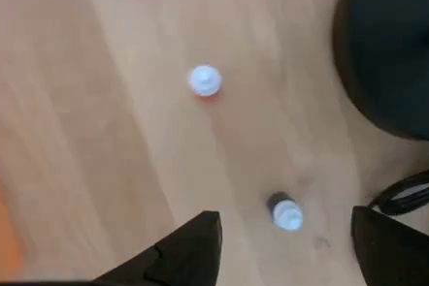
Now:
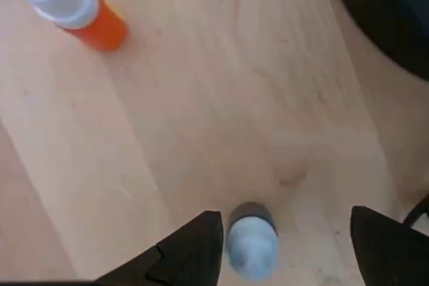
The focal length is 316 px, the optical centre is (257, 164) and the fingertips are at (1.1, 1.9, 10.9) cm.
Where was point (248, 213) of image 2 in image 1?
[284, 198]
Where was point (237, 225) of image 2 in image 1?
[279, 204]
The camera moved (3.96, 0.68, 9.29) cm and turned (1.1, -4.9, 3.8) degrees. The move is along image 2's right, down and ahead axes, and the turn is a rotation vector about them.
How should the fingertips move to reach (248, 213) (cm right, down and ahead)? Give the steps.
Match in image 1: (284, 198)
Lens distortion: small
Without the rotation = (284, 198) rotated by (-1.1, 4.9, -3.8) degrees = (314, 202)
Disparity in x = 314 - 248 = 66 px
Pixels from centre = 314 - 257 = 57 px
Depth = (focal length · move right - pixels from centre · move ahead) / disparity = (316 · 3.96 - 57 · 9.29) / 66 = (1251.36 - 529.53) / 66 = 721.83 / 66 = 10.9 cm
Right of the camera = (x - centre x) · depth / focal length = (248 - 257) · 10.9 / 316 = -0.3 cm
Down from the camera = (y - centre y) · depth / focal length = (213 - 164) · 10.9 / 316 = 1.7 cm
Offset = (right, down, depth) - fingertips = (-0.3, 1.7, 10.9) - (1.1, 1.9, 10.9) = (-1.4, -0.2, 0.0) cm
Between the fingers? yes
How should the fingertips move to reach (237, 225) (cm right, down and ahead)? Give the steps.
Match in image 1: (279, 204)
Lens distortion: small
Without the rotation = (279, 204) rotated by (-1.1, 4.9, -3.8) degrees = (309, 208)
Disparity in x = 309 - 237 = 72 px
Pixels from centre = 309 - 257 = 52 px
Depth = (focal length · move right - pixels from centre · move ahead) / disparity = (316 · 3.96 - 52 · 9.29) / 72 = (1251.36 - 483.08) / 72 = 768.28 / 72 = 10.7 cm
Right of the camera = (x - centre x) · depth / focal length = (237 - 257) · 10.7 / 316 = -0.7 cm
Down from the camera = (y - centre y) · depth / focal length = (225 - 164) · 10.7 / 316 = 2.1 cm
Offset = (right, down, depth) - fingertips = (-0.7, 2.1, 10.7) - (1.1, 1.9, 10.9) = (-1.8, 0.2, -0.2) cm
Between the fingers? yes
